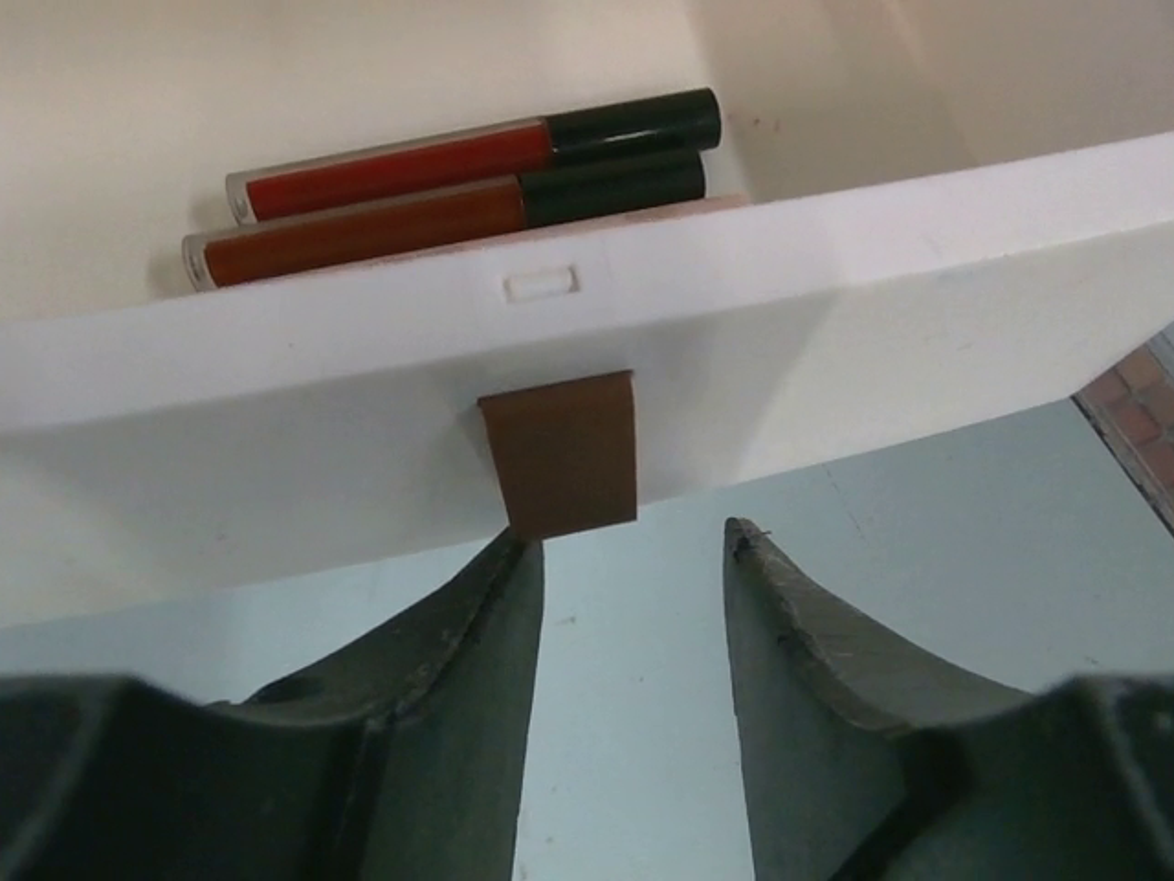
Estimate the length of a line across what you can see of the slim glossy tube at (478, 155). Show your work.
Actual size ~ 10.7 cm
Endpoints: (227, 196), (720, 116)
Size in pixels = sqrt((720 - 227)**2 + (196 - 116)**2) = 499 px
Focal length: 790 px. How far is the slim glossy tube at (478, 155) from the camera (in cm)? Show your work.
Distance = focal length * actual size / size in pixels = 790 * 10.7 / 499 = 16.9 cm
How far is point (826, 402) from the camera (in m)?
0.132
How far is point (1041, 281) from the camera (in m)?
0.111
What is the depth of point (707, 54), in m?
0.193
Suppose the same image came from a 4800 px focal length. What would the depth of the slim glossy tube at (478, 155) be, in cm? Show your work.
Distance = focal length * actual size / size in pixels = 4800 * 10.7 / 499 = 102.9 cm
